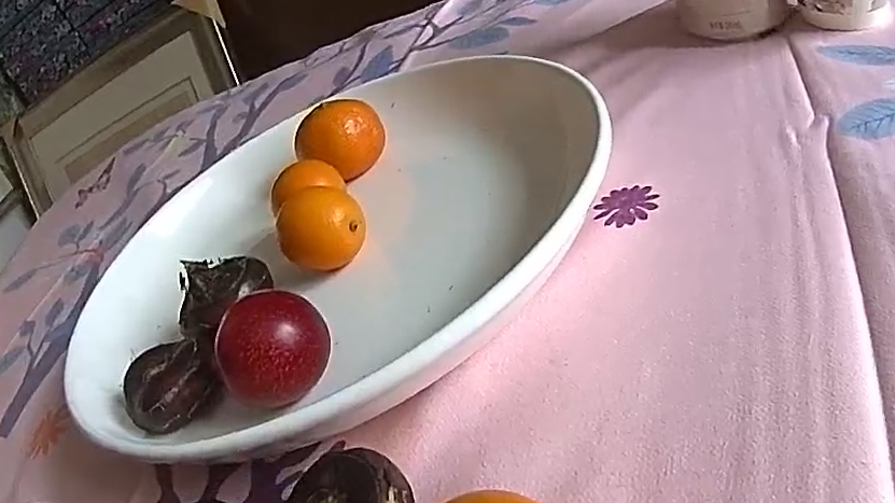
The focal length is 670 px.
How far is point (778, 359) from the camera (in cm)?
17.0
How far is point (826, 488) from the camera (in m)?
0.139
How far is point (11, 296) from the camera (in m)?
0.469
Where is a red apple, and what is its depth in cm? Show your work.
Location: (271, 344)
Opposite edges: (214, 348), (330, 348)
Span in pixels = 330 − 214 = 116 px
Physical span ≈ 3.8 cm
Distance from the camera = focal length × physical span / span in pixels = 670 × 3.8 / 116 = 21.9 cm
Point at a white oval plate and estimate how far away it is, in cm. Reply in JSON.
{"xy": [487, 178], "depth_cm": 28.5}
